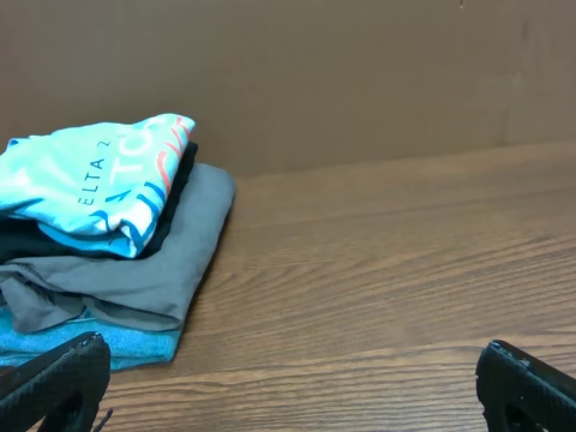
In which lateral direction, left or right, does the gray garment @ (136,293) sit relative to the gripper?
Answer:
left
Is the tool tip left of the black garment @ (13,239)? Return a boolean.
Answer:
false
What's the approach distance from the fingertips to the black garment @ (13,239)? (in metres)
Answer:
roughly 0.207 m
How much farther forward along the approach axis is the gray garment @ (136,293) than the fingertips? (in metres)
Answer:
roughly 0.180 m
